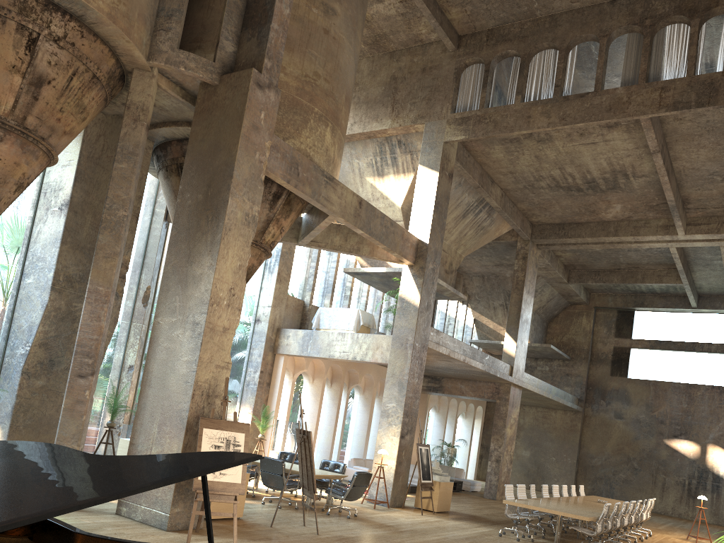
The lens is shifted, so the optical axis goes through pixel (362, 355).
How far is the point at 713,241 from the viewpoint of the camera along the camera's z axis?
18744 mm

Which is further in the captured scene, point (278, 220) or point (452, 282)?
point (452, 282)

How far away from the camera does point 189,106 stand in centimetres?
987

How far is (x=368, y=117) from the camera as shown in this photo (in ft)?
54.0

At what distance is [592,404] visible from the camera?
1112 inches

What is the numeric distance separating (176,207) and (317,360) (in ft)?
32.6

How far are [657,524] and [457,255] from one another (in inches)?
439

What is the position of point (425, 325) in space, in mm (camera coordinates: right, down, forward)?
(1537, -719, 14927)

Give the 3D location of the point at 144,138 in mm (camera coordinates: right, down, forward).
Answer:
(-3194, -3182, 9127)

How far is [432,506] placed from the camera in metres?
14.2

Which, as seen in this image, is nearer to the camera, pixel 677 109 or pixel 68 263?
pixel 68 263

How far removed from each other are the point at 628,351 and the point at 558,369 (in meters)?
3.15

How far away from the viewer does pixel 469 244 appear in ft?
67.3

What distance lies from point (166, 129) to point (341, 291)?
4788cm

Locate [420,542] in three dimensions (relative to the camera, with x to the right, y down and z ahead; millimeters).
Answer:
(961, 3083, 10237)

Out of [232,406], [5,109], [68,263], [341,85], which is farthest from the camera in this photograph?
[232,406]

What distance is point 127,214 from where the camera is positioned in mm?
8903

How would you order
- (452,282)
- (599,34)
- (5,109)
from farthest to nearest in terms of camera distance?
(452,282) > (599,34) > (5,109)

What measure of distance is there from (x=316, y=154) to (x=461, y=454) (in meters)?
19.7

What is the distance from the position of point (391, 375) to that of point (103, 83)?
848 cm

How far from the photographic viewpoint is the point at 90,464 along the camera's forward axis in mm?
1926

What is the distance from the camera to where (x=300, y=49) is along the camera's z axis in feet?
36.9

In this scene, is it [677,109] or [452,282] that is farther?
[452,282]
